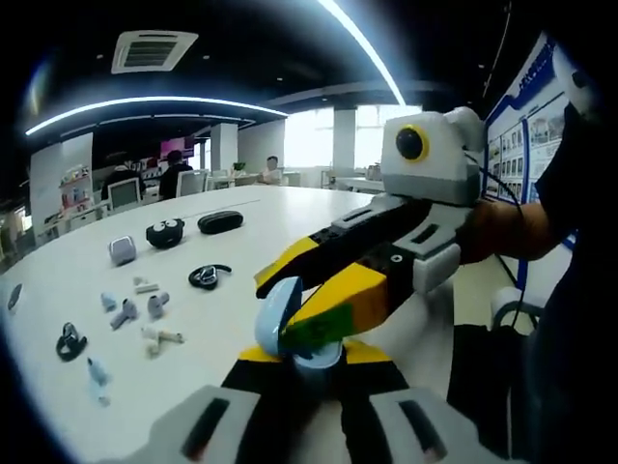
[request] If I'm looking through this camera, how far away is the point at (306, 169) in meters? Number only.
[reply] 5.12
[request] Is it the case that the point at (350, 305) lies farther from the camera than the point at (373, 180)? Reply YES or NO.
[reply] NO
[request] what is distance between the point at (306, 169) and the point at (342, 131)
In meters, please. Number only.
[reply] 1.37
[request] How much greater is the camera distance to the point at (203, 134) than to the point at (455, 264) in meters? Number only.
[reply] 5.41
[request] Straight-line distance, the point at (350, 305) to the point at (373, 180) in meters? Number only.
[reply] 2.48
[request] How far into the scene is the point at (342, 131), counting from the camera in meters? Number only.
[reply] 4.43
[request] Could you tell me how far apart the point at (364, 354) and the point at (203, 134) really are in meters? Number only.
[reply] 7.61
